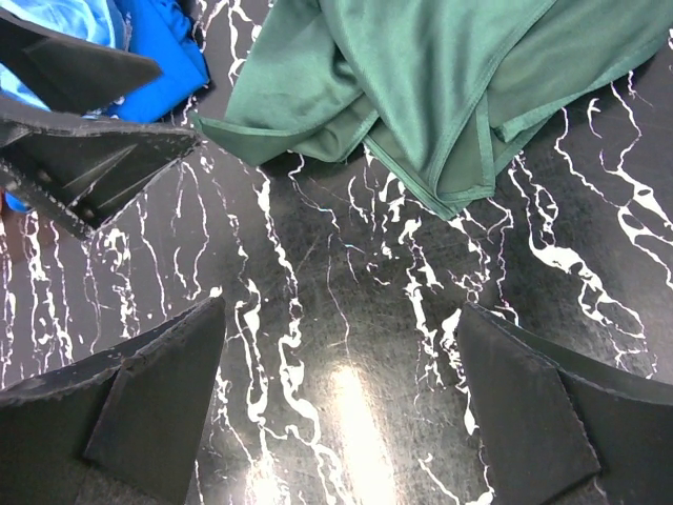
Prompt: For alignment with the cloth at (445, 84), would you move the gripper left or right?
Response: Right

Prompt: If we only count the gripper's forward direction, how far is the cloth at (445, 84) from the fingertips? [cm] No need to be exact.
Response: 19 centimeters

